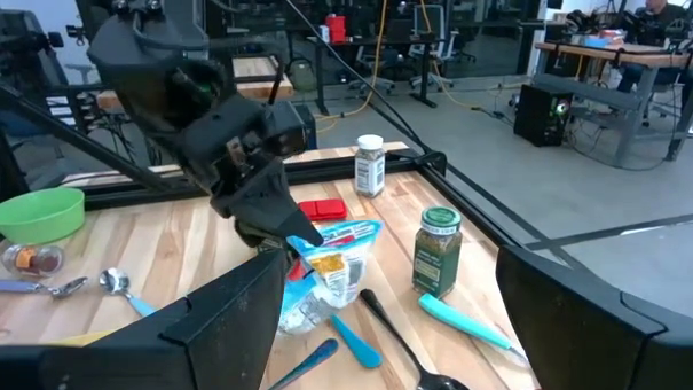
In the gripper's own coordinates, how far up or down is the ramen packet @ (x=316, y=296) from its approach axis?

You'd move 4.9 in down.

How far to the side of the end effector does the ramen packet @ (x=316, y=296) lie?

Roughly 2.0 in to the left.

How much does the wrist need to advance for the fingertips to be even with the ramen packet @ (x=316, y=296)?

About 6.6 in.

